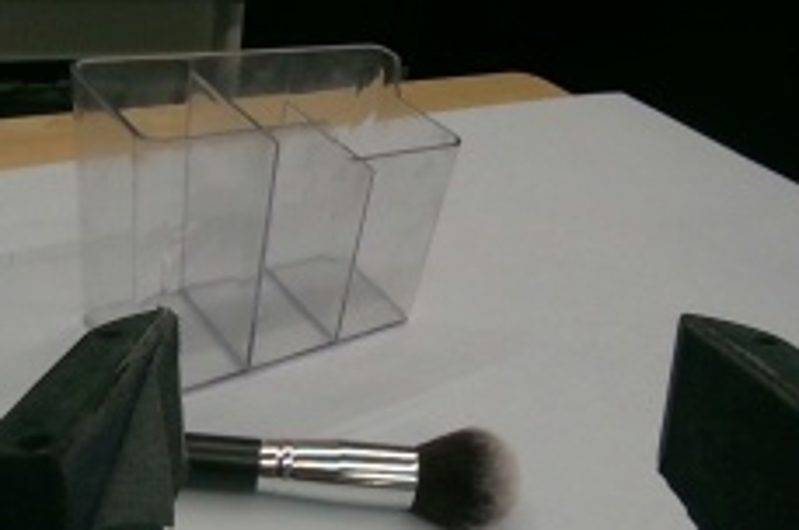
Q1. If a slot were cut just big enough for the chrome ferrule to pass through lying flat, could the organizer seen at (263, 169) also pass through it?
A1. no

Q2. Which item needs only a narrow doorway for the arm to carry it through, the organizer seen at (263, 169) or the chrome ferrule?
A2. the chrome ferrule

